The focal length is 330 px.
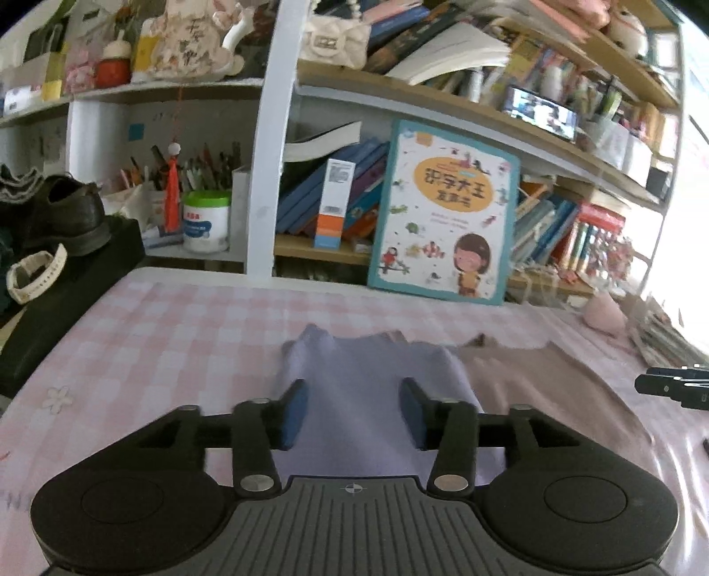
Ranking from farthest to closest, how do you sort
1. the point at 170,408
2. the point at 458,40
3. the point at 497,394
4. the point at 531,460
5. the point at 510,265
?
the point at 510,265
the point at 458,40
the point at 497,394
the point at 170,408
the point at 531,460

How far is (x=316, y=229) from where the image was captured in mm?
550

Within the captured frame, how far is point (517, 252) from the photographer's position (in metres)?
0.639

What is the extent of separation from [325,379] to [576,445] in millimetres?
230

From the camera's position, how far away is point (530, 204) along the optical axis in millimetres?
591

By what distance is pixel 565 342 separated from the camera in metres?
0.464

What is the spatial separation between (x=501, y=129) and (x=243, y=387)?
1.960ft

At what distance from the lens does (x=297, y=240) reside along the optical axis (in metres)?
0.543

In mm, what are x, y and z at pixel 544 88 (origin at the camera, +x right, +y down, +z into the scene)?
(362, -417, 454)

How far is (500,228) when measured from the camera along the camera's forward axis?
1.732 ft

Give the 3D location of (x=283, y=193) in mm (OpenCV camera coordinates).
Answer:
(-123, -194, 541)

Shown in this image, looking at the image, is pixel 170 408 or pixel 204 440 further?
pixel 170 408

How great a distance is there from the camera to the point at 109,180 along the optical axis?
0.537m

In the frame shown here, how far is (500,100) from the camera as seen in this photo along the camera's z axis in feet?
1.574

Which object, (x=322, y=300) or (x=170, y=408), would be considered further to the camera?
(x=322, y=300)

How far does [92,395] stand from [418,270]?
1.537 feet

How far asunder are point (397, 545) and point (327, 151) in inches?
19.97

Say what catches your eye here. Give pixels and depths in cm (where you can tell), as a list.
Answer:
- pink checked tablecloth [154,345]: 29.9 cm
- black box [67,301]
- dark shoe [74,212]
